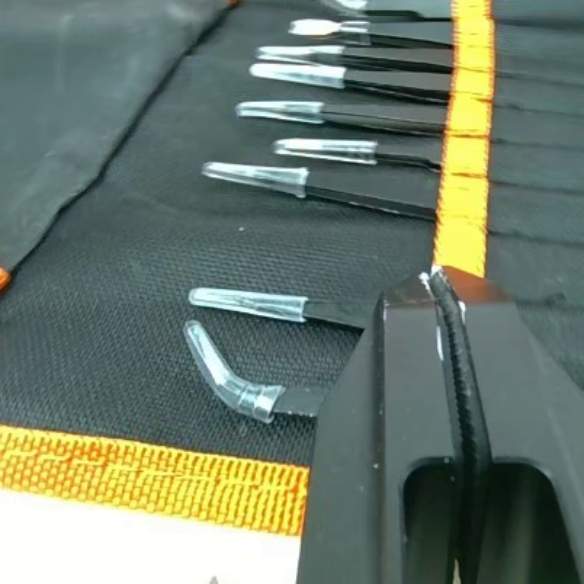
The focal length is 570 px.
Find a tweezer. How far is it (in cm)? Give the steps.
Position in the image: (422, 119)
Edge pixels: (239, 104), (444, 121)
Size in pixels = sqrt((444 - 239)^2 + (121 - 104)^2) = 206 px
Physical size ≈ 5.8 cm
Distance = focal length * physical size / size in pixels = 570 * 5.8 / 206 = 16.0 cm
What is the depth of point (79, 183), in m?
0.141
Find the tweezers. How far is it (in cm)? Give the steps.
Position in the image: (414, 195)
Edge pixels: (211, 177), (436, 198)
Size in pixels = sqrt((436 - 211)^2 + (198 - 177)^2) = 226 px
Physical size ≈ 5.5 cm
Distance = focal length * physical size / size in pixels = 570 * 5.5 / 226 = 13.9 cm
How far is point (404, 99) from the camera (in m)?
0.159
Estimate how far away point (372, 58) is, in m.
0.168
